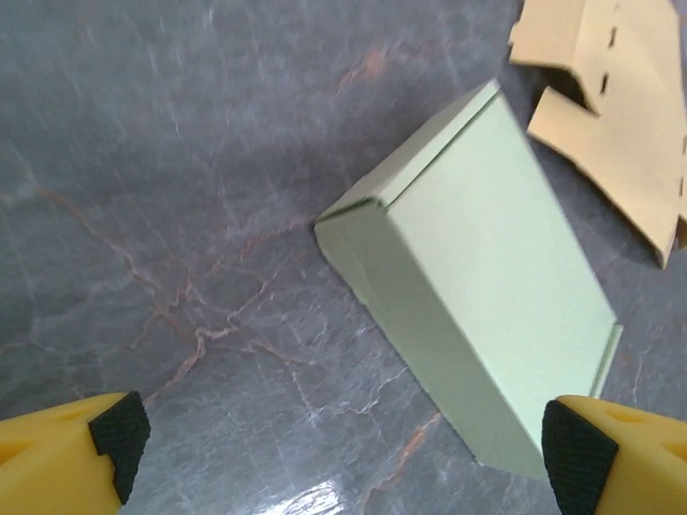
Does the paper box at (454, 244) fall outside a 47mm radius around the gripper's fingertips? Yes.
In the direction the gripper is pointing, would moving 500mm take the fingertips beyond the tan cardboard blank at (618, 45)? Yes.
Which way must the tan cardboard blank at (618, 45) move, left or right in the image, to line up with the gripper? left
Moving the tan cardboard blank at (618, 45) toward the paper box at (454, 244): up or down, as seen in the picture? down
